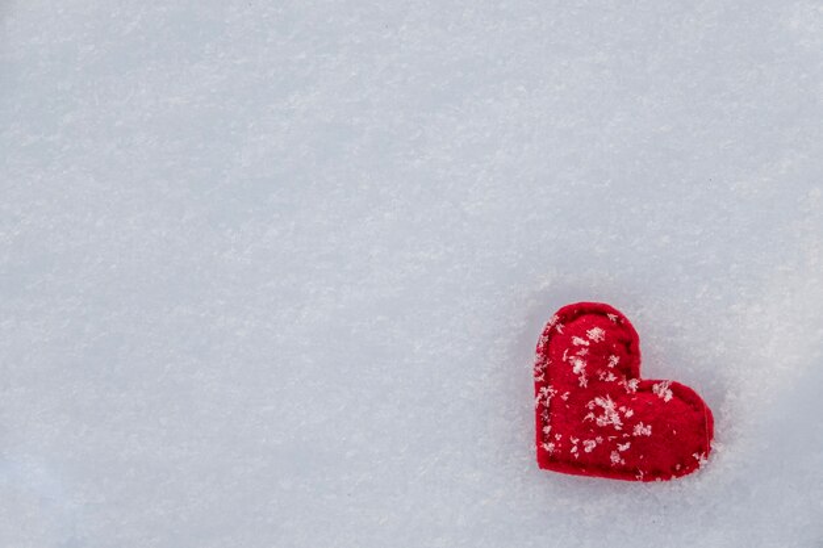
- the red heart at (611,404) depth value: 38.6 centimetres
